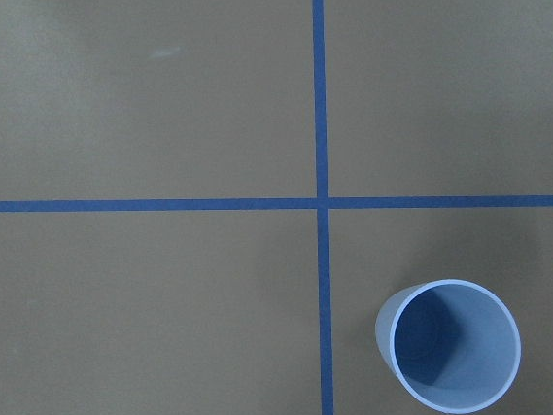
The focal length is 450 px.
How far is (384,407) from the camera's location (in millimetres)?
365

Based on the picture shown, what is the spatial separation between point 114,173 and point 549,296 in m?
0.386

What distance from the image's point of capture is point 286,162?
397mm

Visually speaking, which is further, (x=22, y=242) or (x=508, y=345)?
(x=22, y=242)

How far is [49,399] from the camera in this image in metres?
0.368

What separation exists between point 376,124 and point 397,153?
3.1 centimetres

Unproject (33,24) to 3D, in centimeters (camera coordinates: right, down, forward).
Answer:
(-22.5, -17.0, 42.0)

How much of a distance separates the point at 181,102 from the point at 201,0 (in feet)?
0.328

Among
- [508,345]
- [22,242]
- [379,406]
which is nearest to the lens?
[508,345]

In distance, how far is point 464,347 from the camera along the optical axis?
33.2 cm

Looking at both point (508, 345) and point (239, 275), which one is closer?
point (508, 345)

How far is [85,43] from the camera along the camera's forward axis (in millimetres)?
417

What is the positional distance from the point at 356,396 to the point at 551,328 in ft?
0.561

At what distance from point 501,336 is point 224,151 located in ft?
0.840

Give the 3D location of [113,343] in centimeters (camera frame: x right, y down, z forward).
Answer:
(-13.7, 11.4, 37.5)

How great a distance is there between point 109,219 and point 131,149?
6.5 centimetres

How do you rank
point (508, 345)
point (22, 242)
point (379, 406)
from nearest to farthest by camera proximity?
point (508, 345)
point (379, 406)
point (22, 242)

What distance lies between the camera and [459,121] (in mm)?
402

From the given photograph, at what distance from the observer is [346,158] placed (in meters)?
0.397

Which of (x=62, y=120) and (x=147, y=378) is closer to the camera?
(x=147, y=378)

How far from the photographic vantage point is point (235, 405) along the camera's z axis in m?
0.366

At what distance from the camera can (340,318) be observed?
37.6 cm

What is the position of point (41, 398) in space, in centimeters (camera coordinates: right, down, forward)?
(-19.5, 15.9, 36.8)
